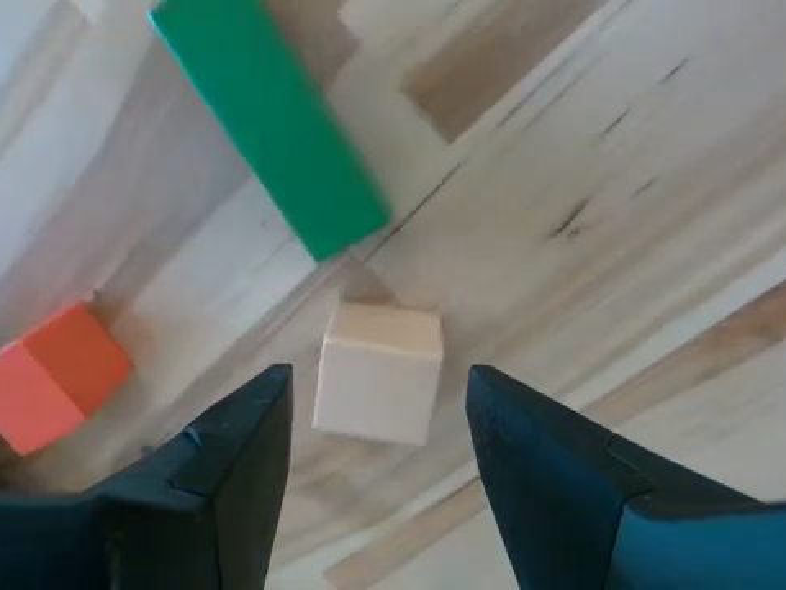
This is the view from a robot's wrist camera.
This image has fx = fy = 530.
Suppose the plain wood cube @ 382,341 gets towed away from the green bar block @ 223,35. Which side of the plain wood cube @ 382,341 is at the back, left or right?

left

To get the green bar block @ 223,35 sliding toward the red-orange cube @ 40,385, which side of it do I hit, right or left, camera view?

right

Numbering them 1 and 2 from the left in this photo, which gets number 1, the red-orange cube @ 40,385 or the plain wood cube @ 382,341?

the red-orange cube

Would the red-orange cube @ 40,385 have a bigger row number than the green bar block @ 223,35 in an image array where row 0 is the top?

yes

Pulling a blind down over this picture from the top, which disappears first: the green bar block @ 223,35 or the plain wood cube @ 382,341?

the green bar block

